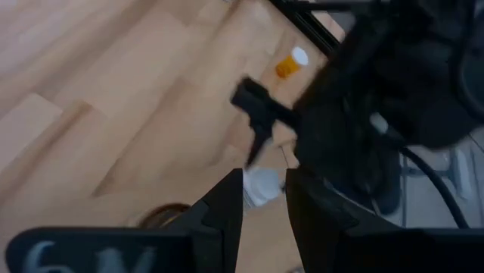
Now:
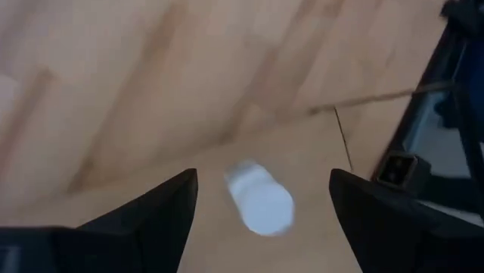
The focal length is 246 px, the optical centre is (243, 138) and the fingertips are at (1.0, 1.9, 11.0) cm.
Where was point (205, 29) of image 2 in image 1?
[201, 95]
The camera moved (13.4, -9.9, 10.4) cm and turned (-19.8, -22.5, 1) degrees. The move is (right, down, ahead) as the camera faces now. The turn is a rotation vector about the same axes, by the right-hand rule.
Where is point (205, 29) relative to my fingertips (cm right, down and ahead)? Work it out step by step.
In image 1: (201, 95)
Lens distortion: small
Without the rotation = (201, 95) rotated by (19.8, 22.5, -1) degrees = (299, -5)
Disparity in x = 299 - 205 = 94 px
Pixels from centre = 299 - 243 = 56 px
Depth = (focal length · move right - pixels from centre · move ahead) / disparity = (246 · 13.4 - 56 · 10.4) / 94 = (3296.4 - 582.4) / 94 = 2714 / 94 = 28.9 cm
Right of the camera = (x - centre x) · depth / focal length = (205 - 243) · 28.9 / 246 = -4.5 cm
Down from the camera = (y - centre y) · depth / focal length = (29 - 138) · 28.9 / 246 = -12.8 cm
From the fingertips = (right, down, depth) - fingertips = (-4.5, -12.8, 28.9) - (1.0, 1.9, 11.0) = (-5.5, -14.7, 17.9) cm
Between the fingers? no
